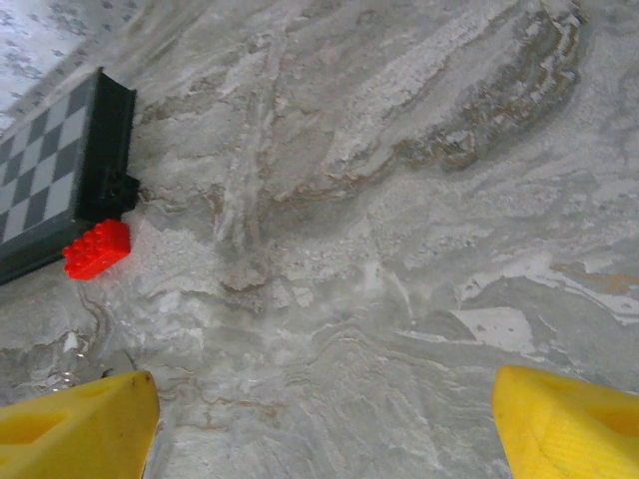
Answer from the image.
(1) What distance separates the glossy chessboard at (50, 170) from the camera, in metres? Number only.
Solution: 0.395
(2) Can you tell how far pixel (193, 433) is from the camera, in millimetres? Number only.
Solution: 253
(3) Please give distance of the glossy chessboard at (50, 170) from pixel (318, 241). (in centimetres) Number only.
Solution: 32.1
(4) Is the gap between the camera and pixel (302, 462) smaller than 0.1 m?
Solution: no
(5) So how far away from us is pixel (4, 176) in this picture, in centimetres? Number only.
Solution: 45.7
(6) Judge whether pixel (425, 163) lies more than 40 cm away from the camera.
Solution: no
